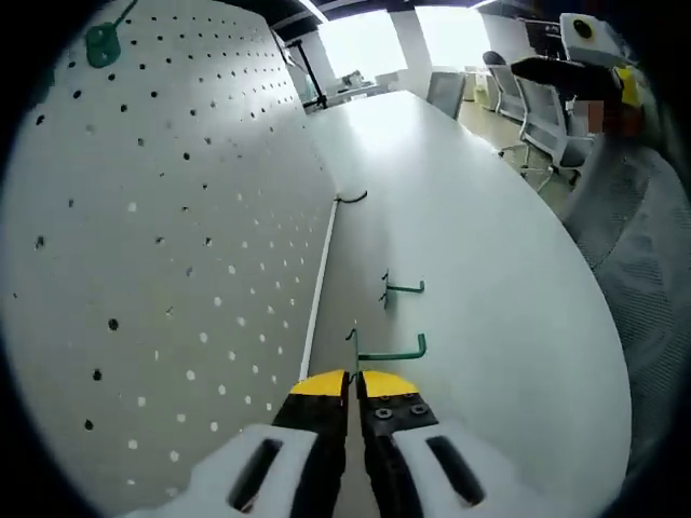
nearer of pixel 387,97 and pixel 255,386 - pixel 255,386
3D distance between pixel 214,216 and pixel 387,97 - 156.7cm
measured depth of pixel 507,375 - 14.6cm
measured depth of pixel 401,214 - 33.1cm
